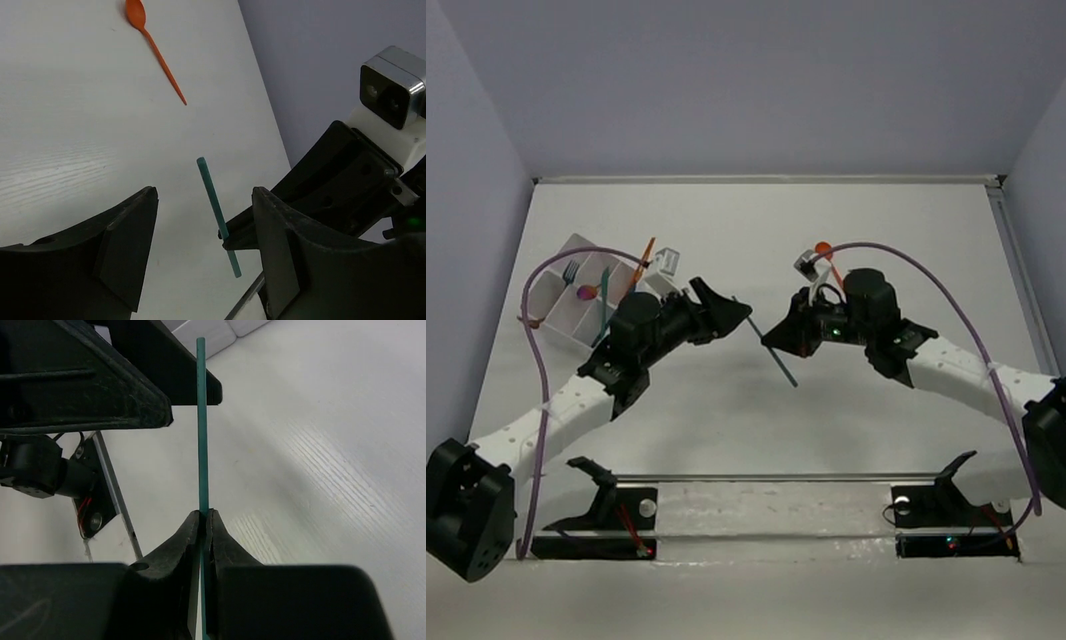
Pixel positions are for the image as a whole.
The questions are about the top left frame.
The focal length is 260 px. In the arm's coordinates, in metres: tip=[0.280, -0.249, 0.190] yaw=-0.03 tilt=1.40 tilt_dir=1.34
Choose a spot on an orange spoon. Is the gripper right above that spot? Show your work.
Orange spoon: at (152, 43)
Where the gripper would land: (73, 228)
Offset right in the image ≈ 0.054 m
Offset up in the image ≈ 0.287 m
Image right, in the arm's axes = (cos(yaw), sin(yaw)) = (cos(-0.03), sin(-0.03)) = (1.000, -0.030)
Image up, in the arm's axes = (-sin(yaw), cos(yaw)) = (0.030, 1.000)
Move = offset right × image right + offset up × image up = 0.054 × (1.000, -0.030) + 0.287 × (0.030, 1.000) = (0.063, 0.285) m
New position = tip + move = (0.280, -0.249) + (0.063, 0.285) = (0.343, 0.036) m
Distance to move = √(0.063² + 0.285²) = 0.292 m
Lined up (within 0.02 m)? 0.292 ≥ 0.02, so no
